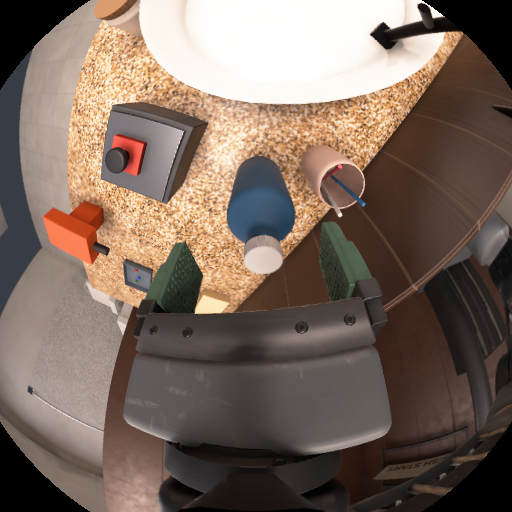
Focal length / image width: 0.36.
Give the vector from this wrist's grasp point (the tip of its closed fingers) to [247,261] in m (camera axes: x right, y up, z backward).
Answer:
(-0.007, -0.008, -0.034)

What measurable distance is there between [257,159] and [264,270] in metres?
0.196

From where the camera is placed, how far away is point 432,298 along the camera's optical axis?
0.378 m

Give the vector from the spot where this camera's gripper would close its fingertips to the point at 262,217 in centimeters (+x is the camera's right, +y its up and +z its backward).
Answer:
(0.7, 3.6, -5.1)

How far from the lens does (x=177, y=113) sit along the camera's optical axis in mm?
211

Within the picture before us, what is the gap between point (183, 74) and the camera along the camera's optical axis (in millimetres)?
130

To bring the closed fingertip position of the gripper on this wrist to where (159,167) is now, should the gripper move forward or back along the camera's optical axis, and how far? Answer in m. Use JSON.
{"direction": "forward", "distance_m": 0.079}

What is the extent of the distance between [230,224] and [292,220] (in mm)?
72

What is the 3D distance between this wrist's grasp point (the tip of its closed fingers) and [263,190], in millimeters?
85

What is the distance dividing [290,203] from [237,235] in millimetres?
71

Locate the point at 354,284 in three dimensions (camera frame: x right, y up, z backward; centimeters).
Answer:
(4.5, -1.3, -7.5)

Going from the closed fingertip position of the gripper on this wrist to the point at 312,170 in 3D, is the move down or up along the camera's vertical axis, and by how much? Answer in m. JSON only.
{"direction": "up", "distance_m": 0.122}

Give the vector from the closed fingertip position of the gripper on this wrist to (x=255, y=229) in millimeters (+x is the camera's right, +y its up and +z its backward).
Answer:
(0, 23, -47)

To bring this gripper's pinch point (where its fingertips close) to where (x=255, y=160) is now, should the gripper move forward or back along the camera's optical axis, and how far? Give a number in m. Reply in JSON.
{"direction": "forward", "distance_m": 0.136}

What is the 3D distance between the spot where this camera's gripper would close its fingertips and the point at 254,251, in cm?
2.6

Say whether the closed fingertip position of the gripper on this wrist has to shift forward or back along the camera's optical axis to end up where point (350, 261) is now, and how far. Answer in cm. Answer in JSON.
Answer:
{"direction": "back", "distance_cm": 4.8}

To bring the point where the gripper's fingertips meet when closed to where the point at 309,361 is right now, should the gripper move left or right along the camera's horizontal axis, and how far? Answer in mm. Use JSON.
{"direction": "right", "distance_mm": 17}

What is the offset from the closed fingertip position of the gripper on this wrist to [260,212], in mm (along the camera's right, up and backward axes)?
(5, 41, -51)

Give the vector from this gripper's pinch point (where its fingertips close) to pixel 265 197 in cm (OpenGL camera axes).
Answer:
(1.0, 5.8, -5.2)

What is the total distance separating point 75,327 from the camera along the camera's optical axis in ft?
4.135
